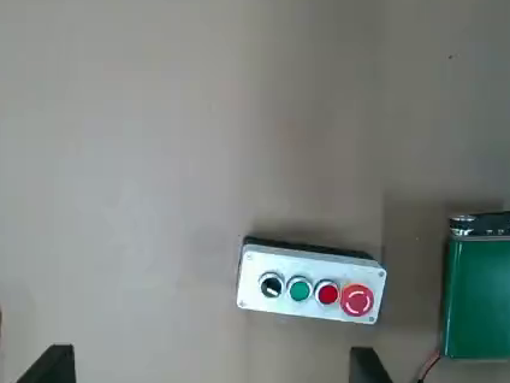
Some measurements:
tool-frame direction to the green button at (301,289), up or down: down
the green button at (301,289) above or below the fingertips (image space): above
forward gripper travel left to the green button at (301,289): 376mm
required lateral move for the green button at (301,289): right
